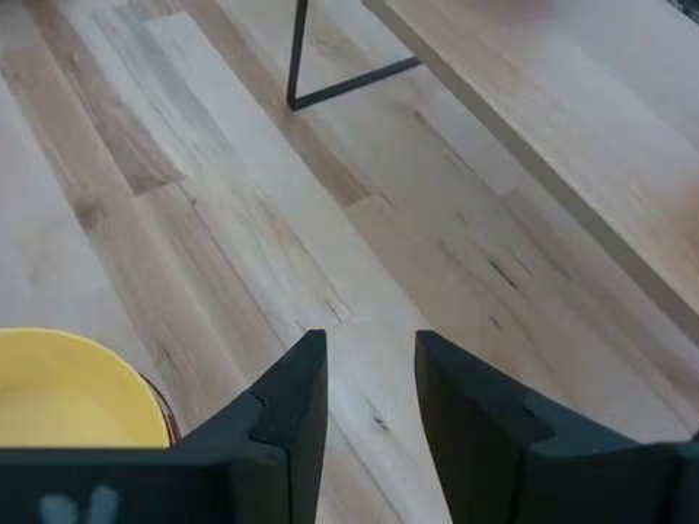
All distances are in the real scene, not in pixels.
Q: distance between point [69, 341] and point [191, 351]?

114 mm.

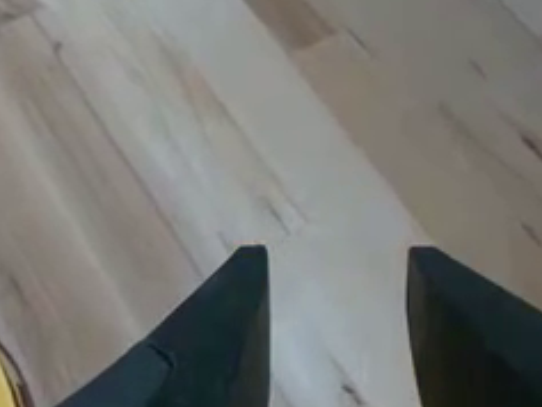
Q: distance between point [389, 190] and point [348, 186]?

20 mm.

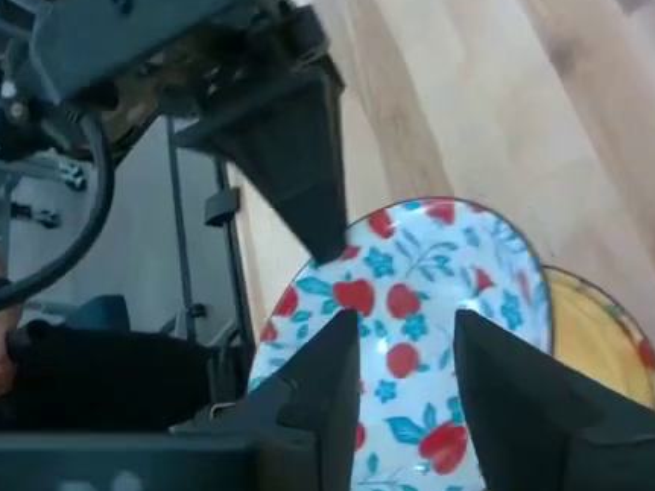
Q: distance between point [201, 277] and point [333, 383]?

2141 mm.

